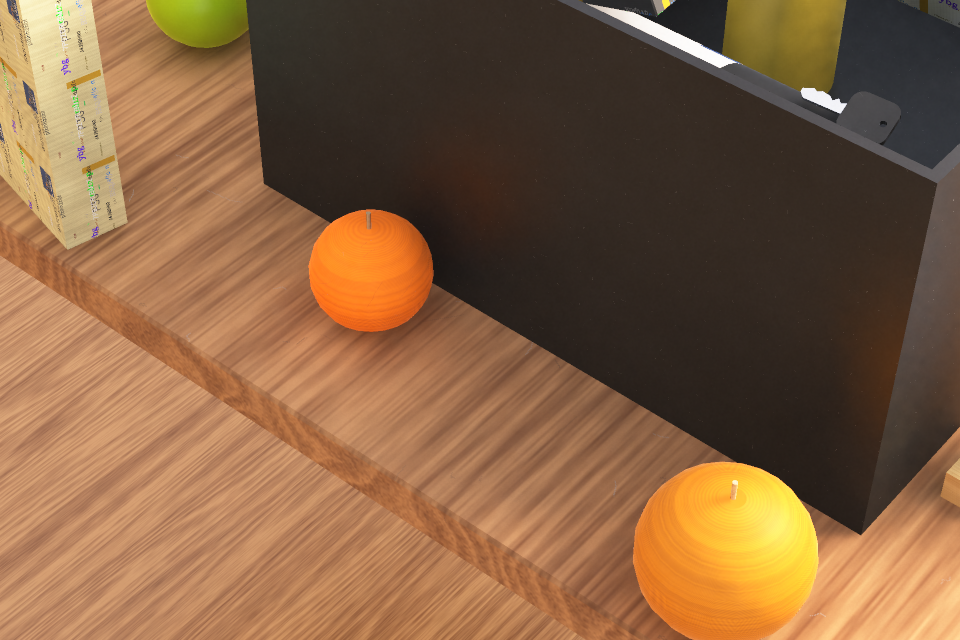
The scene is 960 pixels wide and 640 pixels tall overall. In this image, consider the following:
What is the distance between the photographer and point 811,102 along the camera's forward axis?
1020 millimetres

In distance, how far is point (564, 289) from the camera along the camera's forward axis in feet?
3.23

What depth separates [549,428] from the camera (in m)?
0.98

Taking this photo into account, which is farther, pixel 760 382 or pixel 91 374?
pixel 91 374

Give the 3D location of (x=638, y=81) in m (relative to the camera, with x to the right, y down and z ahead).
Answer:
(0.070, -0.105, 0.865)

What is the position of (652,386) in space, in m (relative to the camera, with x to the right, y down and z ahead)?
(0.086, 0.033, 0.981)

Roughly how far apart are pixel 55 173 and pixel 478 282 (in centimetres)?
23.2

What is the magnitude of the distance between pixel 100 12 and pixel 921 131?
51.4cm

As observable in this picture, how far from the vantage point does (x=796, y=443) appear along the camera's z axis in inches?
36.61

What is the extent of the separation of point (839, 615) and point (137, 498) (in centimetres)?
105.0

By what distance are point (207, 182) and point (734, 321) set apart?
35.4 centimetres

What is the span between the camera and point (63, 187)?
1.05 meters

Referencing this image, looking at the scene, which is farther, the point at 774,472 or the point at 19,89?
the point at 19,89

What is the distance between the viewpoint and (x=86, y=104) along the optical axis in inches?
40.42

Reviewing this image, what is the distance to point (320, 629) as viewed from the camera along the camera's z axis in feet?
5.66

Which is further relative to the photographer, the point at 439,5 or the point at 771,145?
the point at 439,5

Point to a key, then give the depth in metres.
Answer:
(859, 113), 1.010 metres

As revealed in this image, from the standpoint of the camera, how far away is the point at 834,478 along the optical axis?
36.43 inches
